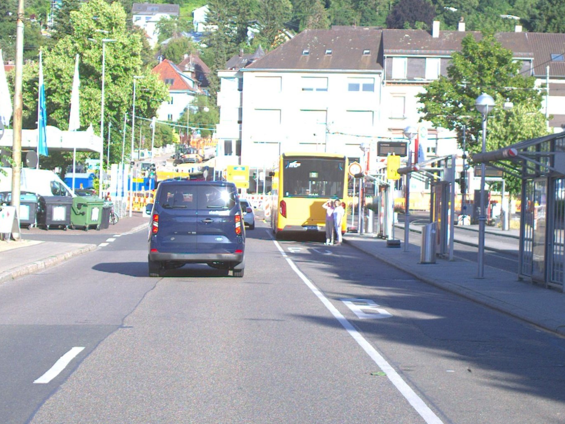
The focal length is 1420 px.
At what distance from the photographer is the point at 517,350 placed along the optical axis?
15.7m

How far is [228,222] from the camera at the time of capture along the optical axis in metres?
28.0

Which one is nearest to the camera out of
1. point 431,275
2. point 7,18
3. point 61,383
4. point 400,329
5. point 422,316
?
point 61,383

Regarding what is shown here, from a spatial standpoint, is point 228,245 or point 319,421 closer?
point 319,421

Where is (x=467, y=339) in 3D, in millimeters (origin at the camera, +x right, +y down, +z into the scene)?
(2140, 1471, 16478)

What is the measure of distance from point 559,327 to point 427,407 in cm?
797

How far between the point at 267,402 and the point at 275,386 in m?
0.85

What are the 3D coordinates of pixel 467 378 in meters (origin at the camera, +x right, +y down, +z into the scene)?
(1.67, 1.49, 12.87)

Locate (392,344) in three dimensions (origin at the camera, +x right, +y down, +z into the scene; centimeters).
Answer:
(123, 146, 1584)

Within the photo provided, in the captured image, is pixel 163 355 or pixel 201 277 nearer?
pixel 163 355

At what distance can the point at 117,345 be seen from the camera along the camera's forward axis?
15.3m

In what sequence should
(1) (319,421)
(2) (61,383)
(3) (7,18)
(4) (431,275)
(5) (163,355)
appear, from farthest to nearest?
(3) (7,18), (4) (431,275), (5) (163,355), (2) (61,383), (1) (319,421)

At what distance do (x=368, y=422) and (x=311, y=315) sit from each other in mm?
9391

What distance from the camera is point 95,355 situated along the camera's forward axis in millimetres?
14300

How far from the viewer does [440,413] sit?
10621mm

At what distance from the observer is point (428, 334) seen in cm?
1710

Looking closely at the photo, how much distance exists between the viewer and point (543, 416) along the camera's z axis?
10626 mm

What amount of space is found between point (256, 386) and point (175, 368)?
5.01 feet

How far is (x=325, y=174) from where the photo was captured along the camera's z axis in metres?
51.6

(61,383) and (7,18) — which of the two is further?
(7,18)

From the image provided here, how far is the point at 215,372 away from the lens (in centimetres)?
1290

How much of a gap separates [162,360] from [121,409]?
342cm

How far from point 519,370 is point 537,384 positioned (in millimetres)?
1096
